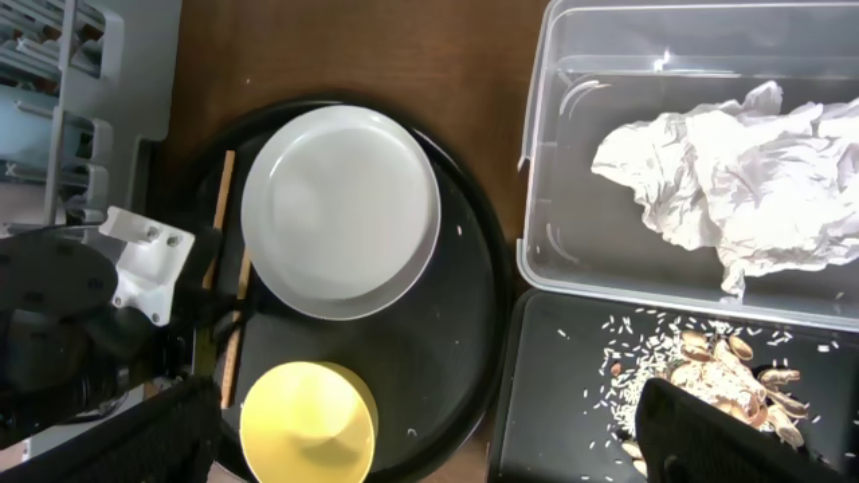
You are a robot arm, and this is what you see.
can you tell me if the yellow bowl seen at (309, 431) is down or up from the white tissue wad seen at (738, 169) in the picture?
Down.
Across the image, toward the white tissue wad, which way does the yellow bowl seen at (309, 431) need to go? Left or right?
Right.
